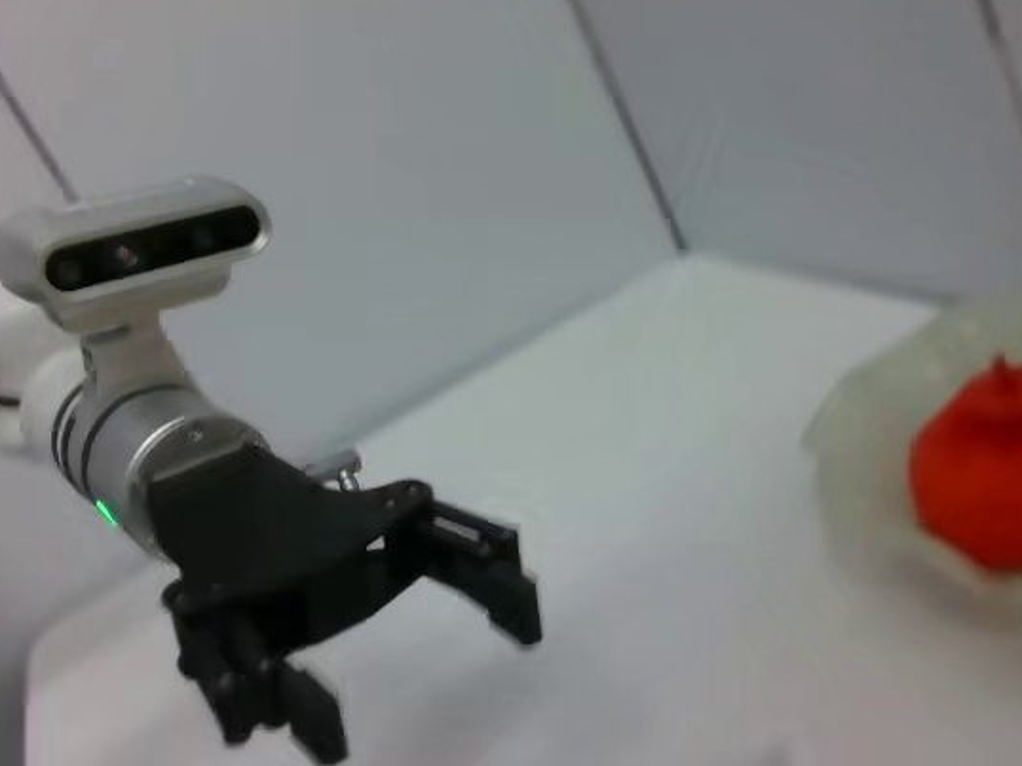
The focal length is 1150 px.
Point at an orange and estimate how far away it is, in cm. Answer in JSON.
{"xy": [1000, 472], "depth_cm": 45.6}
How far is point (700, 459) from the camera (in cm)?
64.7
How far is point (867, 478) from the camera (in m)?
0.502
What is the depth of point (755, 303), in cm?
80.5
